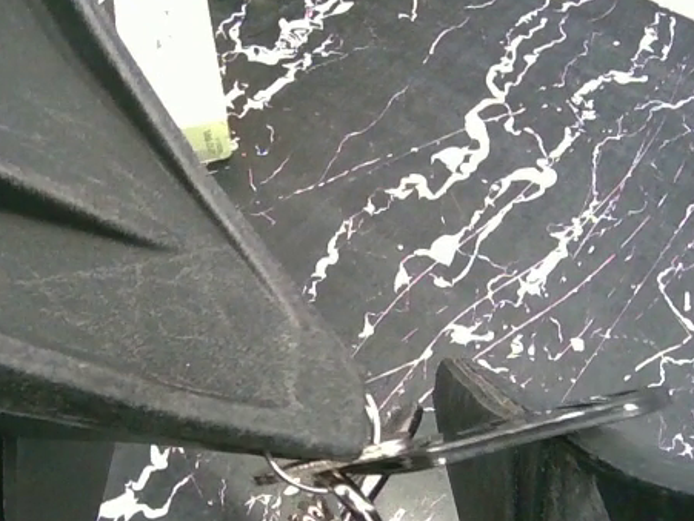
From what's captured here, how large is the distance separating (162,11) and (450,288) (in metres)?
0.228

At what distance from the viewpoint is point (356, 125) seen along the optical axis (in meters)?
0.363

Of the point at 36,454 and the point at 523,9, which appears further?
the point at 523,9

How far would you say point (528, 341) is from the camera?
30.2 centimetres

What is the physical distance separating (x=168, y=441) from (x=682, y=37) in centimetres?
45.0

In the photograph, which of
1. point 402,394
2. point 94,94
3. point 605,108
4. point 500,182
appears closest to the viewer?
point 94,94

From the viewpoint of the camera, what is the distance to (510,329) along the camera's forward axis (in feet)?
1.000

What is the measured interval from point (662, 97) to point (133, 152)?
388 mm

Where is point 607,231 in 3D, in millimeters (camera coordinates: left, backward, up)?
(-139, -338, 15)

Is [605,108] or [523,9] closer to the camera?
[605,108]

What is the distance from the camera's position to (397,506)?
259mm

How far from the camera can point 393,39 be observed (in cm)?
40.1

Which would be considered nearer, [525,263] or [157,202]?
[157,202]

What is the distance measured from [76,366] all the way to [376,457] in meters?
0.042

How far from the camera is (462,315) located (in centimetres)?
30.7

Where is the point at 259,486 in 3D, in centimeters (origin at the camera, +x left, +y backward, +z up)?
(3.8, -25.8, -9.9)

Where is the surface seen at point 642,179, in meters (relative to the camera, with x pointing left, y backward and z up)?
(-0.165, -0.357, 0.045)

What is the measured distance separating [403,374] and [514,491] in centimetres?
18.4

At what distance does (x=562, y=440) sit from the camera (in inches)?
3.63

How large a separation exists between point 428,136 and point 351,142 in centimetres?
4.5

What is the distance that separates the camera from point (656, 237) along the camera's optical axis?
338mm

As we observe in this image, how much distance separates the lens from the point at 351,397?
0.081 meters

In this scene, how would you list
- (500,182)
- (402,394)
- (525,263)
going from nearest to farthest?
(402,394) → (525,263) → (500,182)
